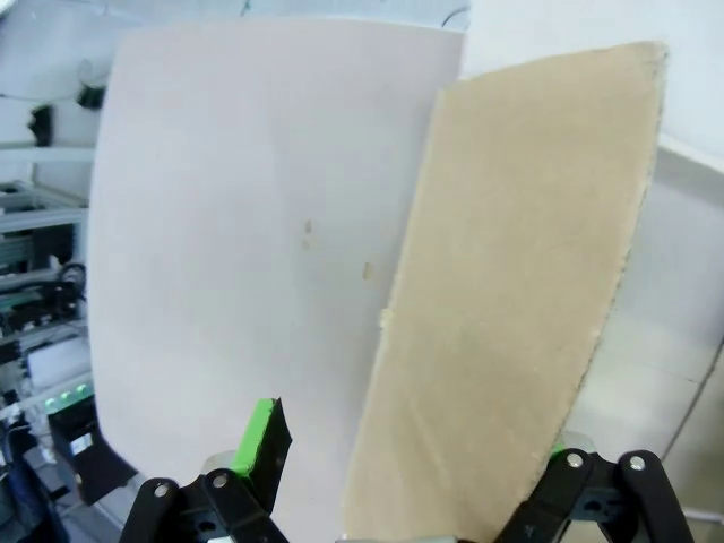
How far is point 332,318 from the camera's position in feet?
1.073

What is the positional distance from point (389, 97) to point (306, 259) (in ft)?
0.463

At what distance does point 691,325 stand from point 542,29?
22.5 cm

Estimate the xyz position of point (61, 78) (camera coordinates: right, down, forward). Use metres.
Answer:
(-1.653, -1.097, 1.634)

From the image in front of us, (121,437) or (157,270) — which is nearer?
(157,270)

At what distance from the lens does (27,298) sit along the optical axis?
1365 millimetres

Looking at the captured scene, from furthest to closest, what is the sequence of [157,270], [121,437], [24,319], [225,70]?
1. [24,319]
2. [121,437]
3. [157,270]
4. [225,70]

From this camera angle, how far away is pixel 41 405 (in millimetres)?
1420

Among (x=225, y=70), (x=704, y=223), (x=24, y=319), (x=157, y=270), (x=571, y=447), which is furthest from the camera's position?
(x=24, y=319)

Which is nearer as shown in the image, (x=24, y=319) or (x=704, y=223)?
(x=704, y=223)

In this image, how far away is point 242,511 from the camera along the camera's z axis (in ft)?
0.271

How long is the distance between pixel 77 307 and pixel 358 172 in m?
1.811

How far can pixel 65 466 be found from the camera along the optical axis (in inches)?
52.35

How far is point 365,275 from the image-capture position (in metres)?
0.310

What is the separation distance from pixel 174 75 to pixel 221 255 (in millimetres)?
190

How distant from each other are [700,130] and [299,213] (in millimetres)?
278

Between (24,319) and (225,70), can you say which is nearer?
(225,70)

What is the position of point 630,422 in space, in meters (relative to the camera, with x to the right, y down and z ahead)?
(0.204, 0.110, 0.252)

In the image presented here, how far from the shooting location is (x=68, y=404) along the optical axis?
1462 millimetres

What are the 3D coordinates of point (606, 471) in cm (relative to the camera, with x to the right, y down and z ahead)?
(6.5, 5.1, 8.7)

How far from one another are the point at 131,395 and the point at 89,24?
83.77 inches

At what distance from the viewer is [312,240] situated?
321mm

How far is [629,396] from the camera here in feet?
0.818
